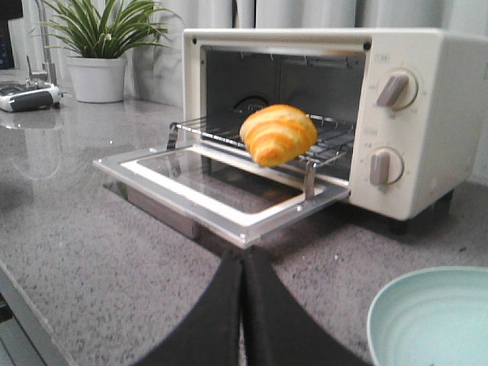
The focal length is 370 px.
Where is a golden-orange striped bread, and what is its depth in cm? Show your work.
Pixel: (278, 133)
Opposite edges: (246, 149), (308, 118)
Span in pixels = sqrt((308 - 246)^2 + (149 - 118)^2) = 69 px
Real span ≈ 7.4 cm
Depth = focal length * real span / span in pixels = 370 * 7.4 / 69 = 39.7 cm
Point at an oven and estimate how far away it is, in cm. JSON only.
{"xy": [392, 98], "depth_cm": 33.9}
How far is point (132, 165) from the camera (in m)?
0.46
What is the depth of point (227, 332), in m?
0.07
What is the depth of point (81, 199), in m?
0.45
